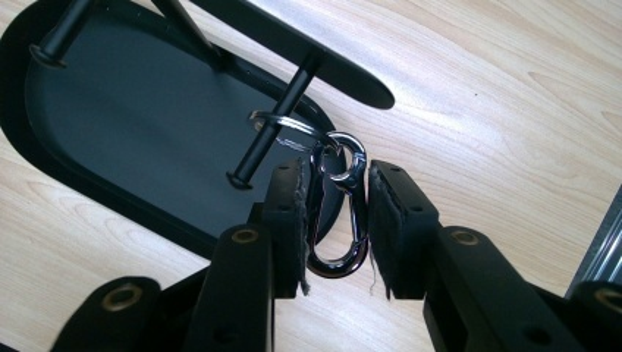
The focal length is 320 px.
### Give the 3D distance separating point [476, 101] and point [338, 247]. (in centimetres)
18.0

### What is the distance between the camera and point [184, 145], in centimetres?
28.1

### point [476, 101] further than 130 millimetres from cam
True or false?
true

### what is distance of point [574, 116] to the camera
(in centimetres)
28.8

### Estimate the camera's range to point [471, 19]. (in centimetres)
28.4

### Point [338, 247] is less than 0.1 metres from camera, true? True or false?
false

